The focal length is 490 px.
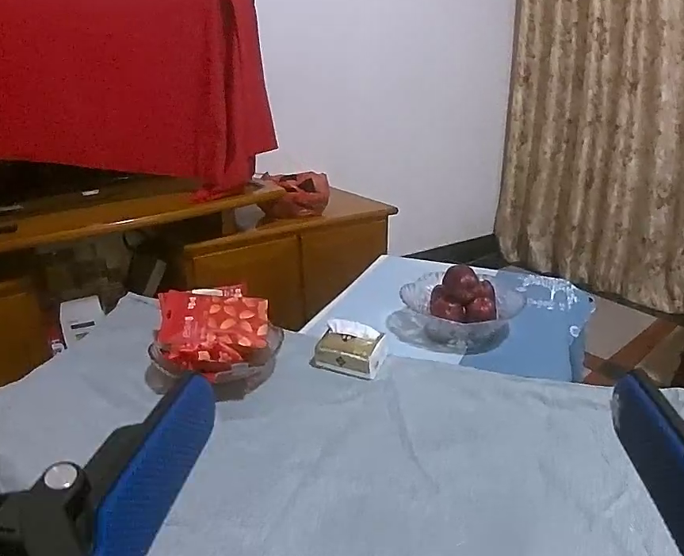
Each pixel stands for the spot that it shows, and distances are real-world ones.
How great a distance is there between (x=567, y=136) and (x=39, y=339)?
2629 mm

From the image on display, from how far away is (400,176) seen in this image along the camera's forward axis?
239.3 cm

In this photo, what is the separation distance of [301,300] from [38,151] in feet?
3.352

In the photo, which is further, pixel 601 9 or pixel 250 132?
pixel 601 9

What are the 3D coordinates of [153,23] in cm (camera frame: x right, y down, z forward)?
(-59.5, -73.9, 124.4)

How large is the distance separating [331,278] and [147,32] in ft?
3.468

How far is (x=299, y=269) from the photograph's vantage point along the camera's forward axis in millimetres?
1685

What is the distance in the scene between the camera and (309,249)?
5.531ft

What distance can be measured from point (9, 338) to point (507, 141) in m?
2.732

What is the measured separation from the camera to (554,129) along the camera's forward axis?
8.099 ft

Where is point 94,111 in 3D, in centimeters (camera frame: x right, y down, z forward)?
(-74.2, -46.3, 123.9)

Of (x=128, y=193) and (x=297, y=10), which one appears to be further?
(x=297, y=10)

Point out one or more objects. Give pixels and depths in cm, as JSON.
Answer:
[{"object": "red cover", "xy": [86, 93], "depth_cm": 120.9}, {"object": "tissue box", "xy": [352, 349], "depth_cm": 89.7}, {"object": "cloth", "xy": [411, 515], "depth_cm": 58.1}]

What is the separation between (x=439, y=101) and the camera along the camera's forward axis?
2.388 metres

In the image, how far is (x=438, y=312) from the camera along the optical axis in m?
1.016

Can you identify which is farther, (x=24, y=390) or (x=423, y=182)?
(x=423, y=182)

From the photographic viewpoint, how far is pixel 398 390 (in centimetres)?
85.4

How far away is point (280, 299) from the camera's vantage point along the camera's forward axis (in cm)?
167.5
